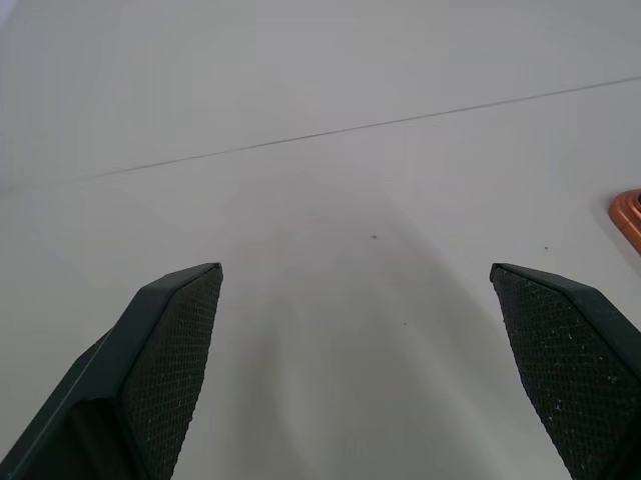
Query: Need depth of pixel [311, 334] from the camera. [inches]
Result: It's about 5.4 inches away.
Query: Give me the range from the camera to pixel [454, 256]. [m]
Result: 0.154 metres from the camera.
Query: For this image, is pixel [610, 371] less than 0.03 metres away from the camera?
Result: No.
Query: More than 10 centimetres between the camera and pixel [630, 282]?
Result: Yes.
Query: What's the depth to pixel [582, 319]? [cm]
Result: 6.7 centimetres.
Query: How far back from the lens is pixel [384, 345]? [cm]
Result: I'd say 13.3 centimetres.
